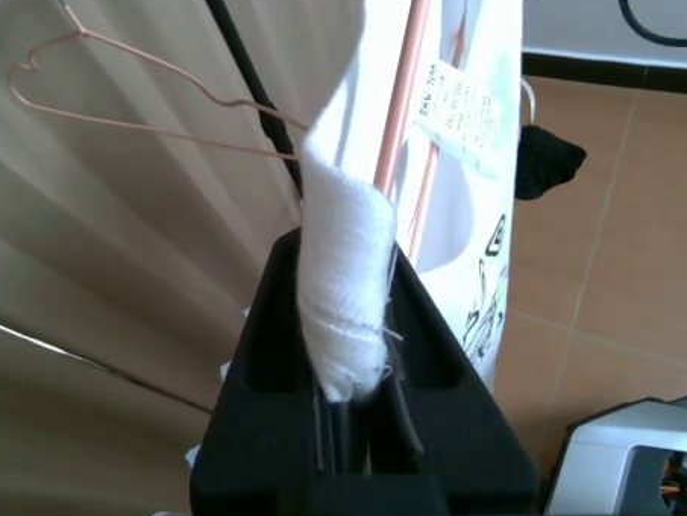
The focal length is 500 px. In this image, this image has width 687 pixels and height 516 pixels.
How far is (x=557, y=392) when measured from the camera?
1220mm

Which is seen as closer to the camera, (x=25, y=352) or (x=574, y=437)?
(x=25, y=352)

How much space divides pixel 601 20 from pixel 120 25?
128.7 centimetres

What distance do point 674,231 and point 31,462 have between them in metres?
1.544

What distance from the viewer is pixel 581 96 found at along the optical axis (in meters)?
1.595

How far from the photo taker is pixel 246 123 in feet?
3.901

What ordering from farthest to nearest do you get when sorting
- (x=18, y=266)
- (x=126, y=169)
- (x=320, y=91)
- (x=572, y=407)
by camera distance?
1. (x=320, y=91)
2. (x=572, y=407)
3. (x=126, y=169)
4. (x=18, y=266)

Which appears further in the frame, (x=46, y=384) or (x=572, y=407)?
(x=572, y=407)

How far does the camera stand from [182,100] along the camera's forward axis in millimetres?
967

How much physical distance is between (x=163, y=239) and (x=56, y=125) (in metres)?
0.361

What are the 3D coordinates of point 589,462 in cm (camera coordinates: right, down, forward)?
(43.9, 36.9, 92.7)

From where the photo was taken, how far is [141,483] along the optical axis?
112.3cm

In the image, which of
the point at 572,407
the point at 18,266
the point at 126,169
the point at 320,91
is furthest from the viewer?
the point at 320,91

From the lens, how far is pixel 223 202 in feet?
3.863

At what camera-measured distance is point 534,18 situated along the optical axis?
59.81 inches

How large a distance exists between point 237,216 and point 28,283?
1.871 ft

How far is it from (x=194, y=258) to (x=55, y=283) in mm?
398

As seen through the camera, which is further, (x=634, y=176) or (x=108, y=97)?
(x=634, y=176)

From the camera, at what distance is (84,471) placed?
0.946 meters

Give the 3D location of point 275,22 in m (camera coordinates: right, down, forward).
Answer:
(-0.167, -0.563, 1.168)

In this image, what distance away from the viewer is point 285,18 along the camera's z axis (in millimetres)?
1210

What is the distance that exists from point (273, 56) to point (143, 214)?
521 mm

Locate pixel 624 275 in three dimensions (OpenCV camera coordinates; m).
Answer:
(0.700, 0.044, 1.312)
